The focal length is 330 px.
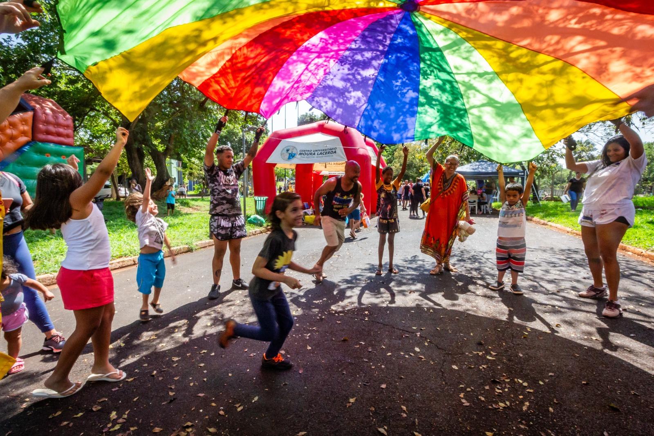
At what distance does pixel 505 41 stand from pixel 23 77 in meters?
3.80

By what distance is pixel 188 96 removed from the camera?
16594 mm

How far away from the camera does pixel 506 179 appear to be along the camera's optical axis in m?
21.8

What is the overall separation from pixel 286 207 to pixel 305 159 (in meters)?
10.3

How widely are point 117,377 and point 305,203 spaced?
44.1 ft

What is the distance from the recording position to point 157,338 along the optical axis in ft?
11.4

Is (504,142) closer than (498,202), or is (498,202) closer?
(504,142)

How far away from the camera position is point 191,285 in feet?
17.5

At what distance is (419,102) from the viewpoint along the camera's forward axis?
14.9 ft

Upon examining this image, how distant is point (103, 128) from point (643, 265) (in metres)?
30.7

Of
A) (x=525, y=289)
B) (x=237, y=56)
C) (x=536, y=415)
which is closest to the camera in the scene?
(x=536, y=415)

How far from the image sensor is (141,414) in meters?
2.31

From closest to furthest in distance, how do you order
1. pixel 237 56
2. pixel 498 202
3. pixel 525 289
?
pixel 237 56 → pixel 525 289 → pixel 498 202

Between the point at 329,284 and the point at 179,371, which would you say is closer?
the point at 179,371

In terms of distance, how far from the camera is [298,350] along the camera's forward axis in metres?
3.22

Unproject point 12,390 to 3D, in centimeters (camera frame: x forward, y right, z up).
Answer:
(259, -248, -136)

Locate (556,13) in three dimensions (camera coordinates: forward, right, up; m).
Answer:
(2.74, 1.91, 1.70)

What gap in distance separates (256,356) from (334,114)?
3.43m

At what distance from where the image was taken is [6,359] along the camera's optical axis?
62.2 inches

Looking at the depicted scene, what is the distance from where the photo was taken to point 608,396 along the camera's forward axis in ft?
8.13

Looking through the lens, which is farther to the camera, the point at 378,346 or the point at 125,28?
the point at 378,346

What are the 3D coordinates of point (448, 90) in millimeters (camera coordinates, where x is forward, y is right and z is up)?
(4199, 1555, 1628)

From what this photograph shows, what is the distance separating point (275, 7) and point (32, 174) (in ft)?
32.6
